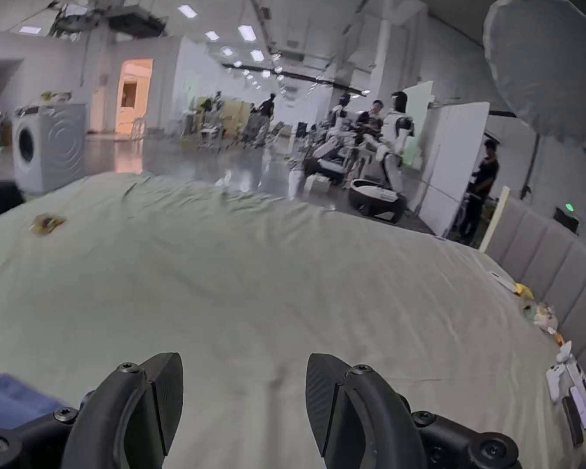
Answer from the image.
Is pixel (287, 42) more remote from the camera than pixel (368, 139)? yes
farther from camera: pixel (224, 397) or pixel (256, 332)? pixel (256, 332)
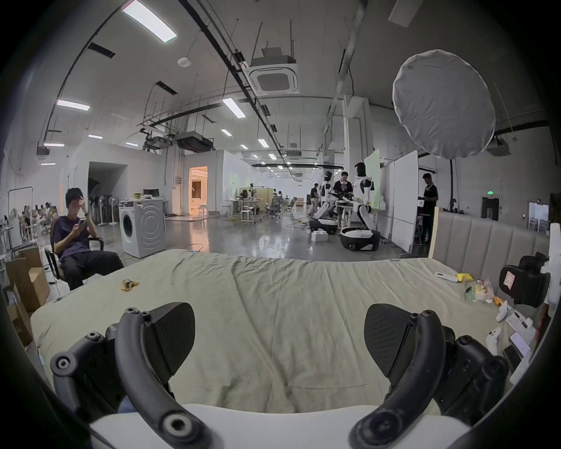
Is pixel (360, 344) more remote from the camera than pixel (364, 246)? no
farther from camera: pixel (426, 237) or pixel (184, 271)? pixel (426, 237)
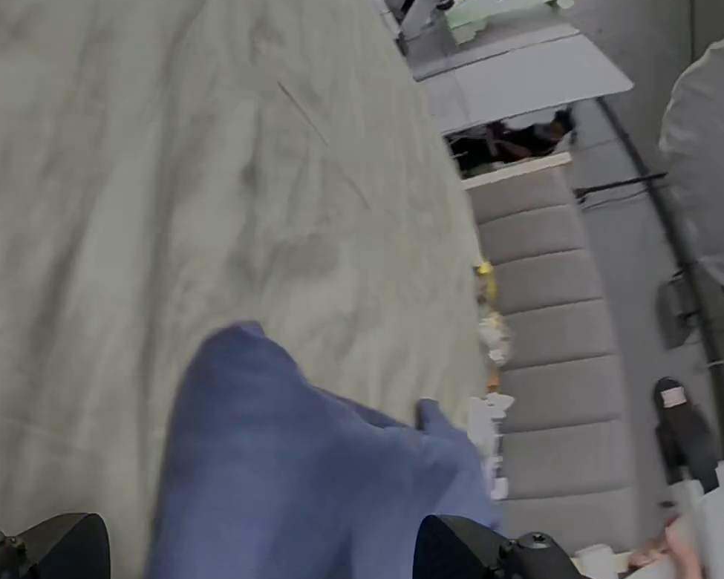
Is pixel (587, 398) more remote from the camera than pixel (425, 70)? no
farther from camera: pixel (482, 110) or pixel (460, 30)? pixel (460, 30)
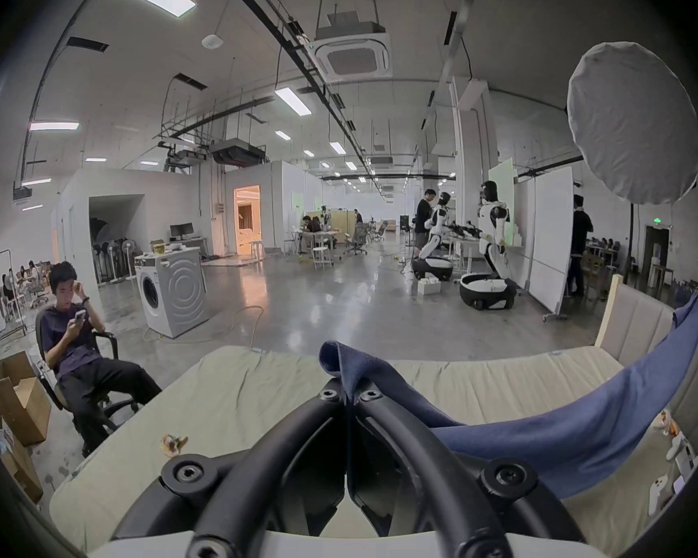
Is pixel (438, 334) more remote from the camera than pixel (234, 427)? yes
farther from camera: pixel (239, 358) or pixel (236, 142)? pixel (236, 142)
